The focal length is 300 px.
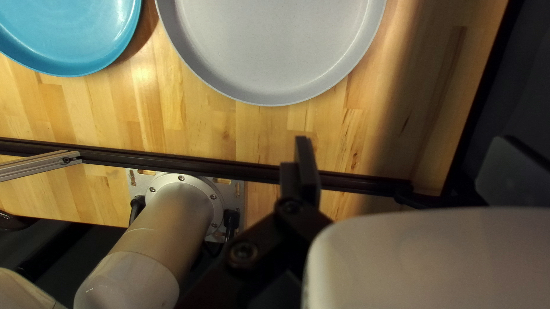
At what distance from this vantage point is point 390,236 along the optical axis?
7.3 centimetres

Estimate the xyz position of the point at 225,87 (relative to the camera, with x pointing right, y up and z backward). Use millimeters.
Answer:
(-59, 83, -379)

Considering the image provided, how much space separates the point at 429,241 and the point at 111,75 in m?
0.441

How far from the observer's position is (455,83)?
364 mm

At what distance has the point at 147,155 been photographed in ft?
1.493

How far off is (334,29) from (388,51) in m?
0.070

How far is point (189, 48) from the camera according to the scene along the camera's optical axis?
36.9 cm

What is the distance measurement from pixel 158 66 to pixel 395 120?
12.40 inches

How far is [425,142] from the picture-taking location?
15.86 inches

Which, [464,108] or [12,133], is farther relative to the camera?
[12,133]

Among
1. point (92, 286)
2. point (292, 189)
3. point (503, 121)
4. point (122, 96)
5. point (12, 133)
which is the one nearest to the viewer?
point (292, 189)

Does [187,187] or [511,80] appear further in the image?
[187,187]

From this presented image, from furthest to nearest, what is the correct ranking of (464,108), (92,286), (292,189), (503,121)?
(464,108)
(503,121)
(92,286)
(292,189)

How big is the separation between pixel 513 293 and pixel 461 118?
1.256 ft

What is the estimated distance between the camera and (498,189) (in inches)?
5.35

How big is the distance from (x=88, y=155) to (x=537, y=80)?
571 millimetres

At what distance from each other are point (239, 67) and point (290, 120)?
96 millimetres

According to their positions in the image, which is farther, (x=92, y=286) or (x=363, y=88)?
(x=363, y=88)

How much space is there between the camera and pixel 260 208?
0.480 metres

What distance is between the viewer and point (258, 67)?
0.378m

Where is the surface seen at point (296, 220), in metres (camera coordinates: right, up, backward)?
(0.008, -0.021, -0.097)

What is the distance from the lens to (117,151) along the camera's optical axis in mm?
462

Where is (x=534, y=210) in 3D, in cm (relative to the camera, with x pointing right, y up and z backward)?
(6.8, -1.5, -7.9)
